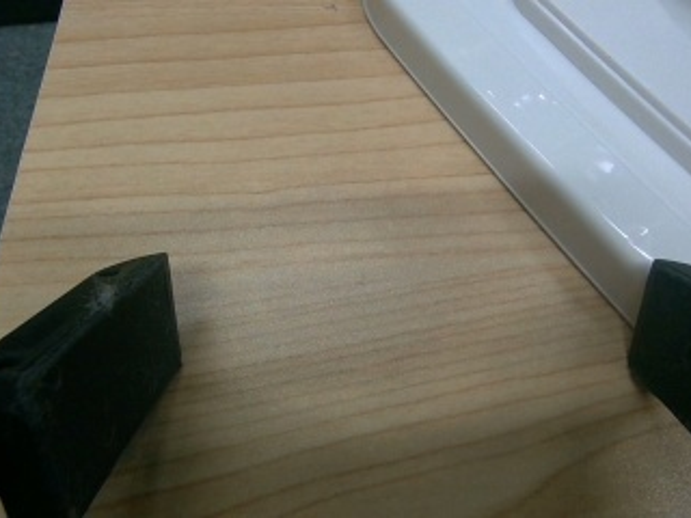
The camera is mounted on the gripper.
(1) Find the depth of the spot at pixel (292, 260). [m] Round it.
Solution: Approx. 0.11 metres.
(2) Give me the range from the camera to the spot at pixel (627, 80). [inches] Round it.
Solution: Approx. 5 inches.
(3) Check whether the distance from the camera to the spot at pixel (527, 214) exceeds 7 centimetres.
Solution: Yes.
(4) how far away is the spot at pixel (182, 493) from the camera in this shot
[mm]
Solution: Approx. 88 millimetres.
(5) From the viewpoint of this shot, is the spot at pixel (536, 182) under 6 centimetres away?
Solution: No.
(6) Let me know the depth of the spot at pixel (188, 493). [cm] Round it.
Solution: Approx. 9 centimetres.
